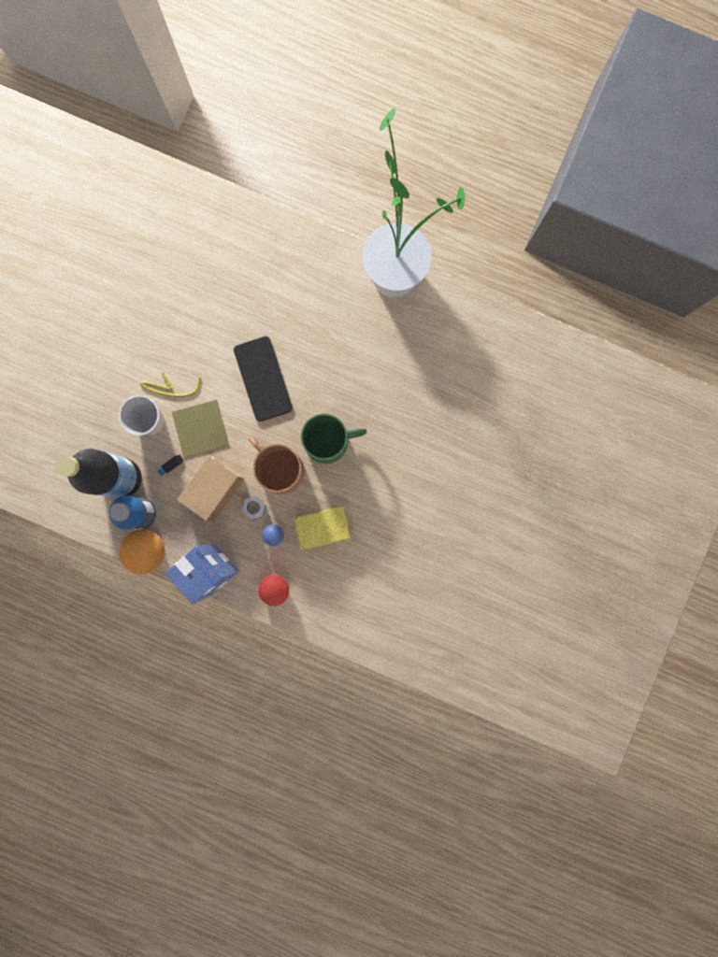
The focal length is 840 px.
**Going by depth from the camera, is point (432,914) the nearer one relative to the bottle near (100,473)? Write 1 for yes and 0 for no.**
0

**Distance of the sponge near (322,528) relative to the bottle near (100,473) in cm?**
Around 41 cm.

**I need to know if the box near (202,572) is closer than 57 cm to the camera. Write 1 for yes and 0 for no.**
0

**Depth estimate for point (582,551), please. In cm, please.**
Around 156 cm.

